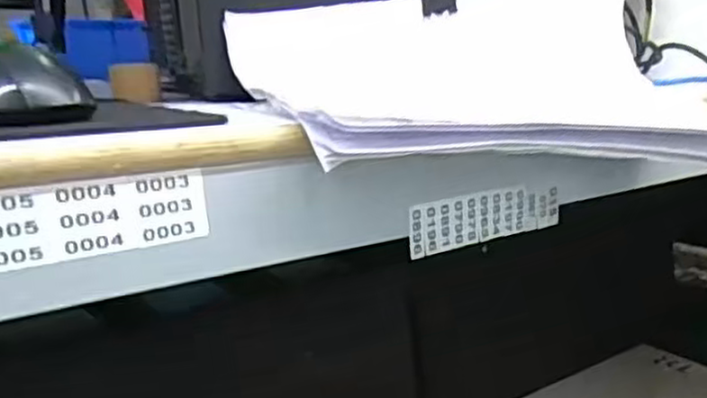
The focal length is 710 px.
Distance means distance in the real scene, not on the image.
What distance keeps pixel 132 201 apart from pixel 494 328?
1.888 feet

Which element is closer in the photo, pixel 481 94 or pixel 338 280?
pixel 481 94

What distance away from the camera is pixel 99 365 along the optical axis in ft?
2.327

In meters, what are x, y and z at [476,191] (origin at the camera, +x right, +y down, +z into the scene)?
(0.071, -0.004, 0.400)

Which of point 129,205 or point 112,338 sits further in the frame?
point 112,338

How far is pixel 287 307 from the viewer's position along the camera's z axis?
32.52 inches

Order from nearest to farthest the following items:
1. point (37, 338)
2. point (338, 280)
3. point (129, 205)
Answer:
point (129, 205) → point (37, 338) → point (338, 280)

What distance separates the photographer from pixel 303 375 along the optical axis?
81.7 centimetres

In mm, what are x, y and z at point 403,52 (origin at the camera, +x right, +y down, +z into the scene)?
(35, -97, 486)

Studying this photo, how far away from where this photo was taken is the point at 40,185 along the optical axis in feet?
0.907

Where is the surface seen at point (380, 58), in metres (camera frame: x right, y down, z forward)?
(0.019, -0.092, 0.484)

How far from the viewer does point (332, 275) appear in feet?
2.778

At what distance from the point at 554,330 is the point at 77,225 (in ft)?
2.345

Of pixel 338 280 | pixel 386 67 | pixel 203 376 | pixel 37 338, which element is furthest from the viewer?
pixel 338 280

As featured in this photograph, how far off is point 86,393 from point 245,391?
166 mm

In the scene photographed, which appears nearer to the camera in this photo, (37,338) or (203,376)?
(37,338)

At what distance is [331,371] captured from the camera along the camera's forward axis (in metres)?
0.825

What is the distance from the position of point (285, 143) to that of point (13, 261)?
0.389 ft

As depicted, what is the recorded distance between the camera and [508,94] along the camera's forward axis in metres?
0.488

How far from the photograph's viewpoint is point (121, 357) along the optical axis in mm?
723

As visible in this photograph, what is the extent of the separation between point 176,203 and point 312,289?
54.7 centimetres

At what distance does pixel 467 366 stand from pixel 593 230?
0.982ft

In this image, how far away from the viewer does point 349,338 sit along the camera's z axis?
0.841 metres
